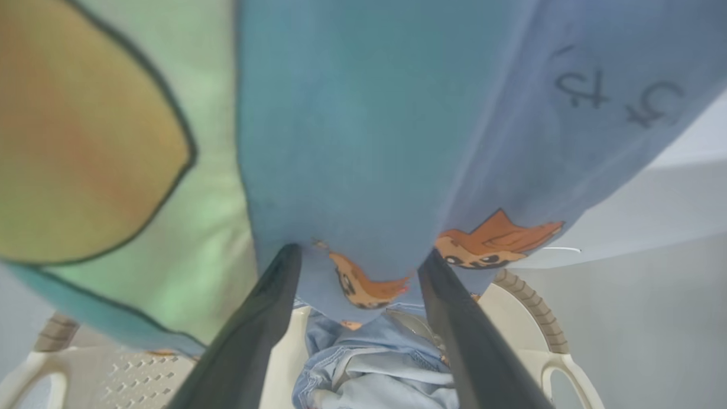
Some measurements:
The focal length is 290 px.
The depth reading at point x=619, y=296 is 38.3 cm.
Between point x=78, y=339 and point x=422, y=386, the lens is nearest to point x=78, y=339.
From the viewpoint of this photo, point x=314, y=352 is 23.4 cm away.
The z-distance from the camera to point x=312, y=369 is 22.7 cm.
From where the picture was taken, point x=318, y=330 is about 24.6 cm away.
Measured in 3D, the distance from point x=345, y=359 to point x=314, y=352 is 2.8 cm.
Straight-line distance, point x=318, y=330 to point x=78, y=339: 15.4 cm.
